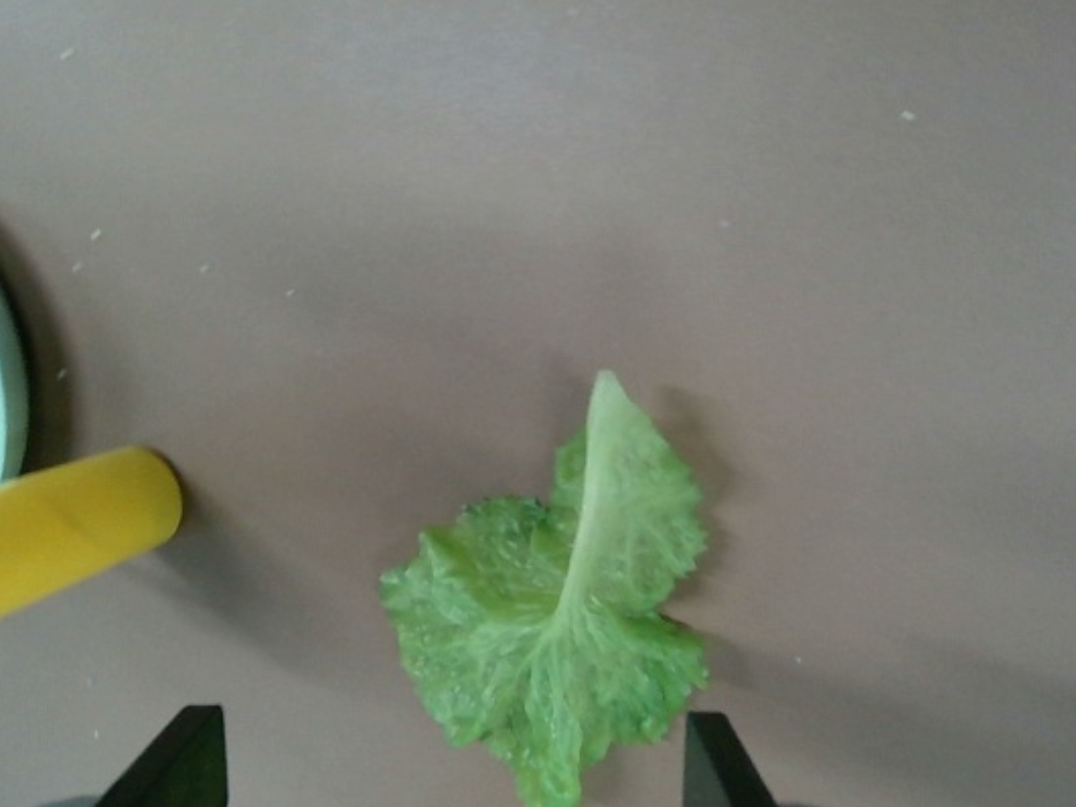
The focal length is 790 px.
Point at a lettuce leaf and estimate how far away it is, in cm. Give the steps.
Position in the image: (542, 655)
Endpoints: (483, 503), (674, 716)
Size in the image = sqrt((674 - 483)**2 + (716 - 503)**2) = 286 px
Real size ~ 10.2 cm
Depth = focal length * real size / size in the image = 790 * 10.2 / 286 = 28.2 cm
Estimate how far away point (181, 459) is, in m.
0.349
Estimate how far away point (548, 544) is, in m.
0.272
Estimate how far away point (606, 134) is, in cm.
24.5
